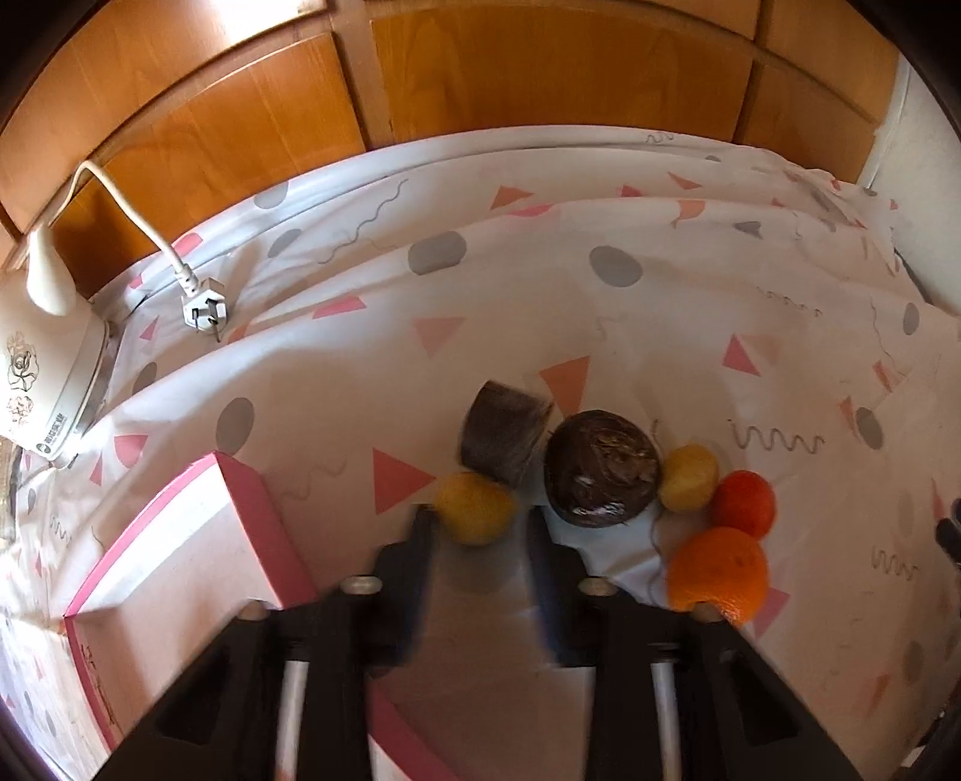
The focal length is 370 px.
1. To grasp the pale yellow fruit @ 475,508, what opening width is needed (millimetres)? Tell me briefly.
For the pale yellow fruit @ 475,508, the width is 26 mm.
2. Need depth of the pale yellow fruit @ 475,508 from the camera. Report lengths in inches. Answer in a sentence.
The camera is separated from the pale yellow fruit @ 475,508 by 5 in.
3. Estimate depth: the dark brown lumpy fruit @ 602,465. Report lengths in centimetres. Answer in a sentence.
The z-distance from the camera to the dark brown lumpy fruit @ 602,465 is 12 cm.
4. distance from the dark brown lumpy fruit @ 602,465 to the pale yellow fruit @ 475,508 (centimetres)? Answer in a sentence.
The pale yellow fruit @ 475,508 lies at a distance from the dark brown lumpy fruit @ 602,465 of about 4 cm.
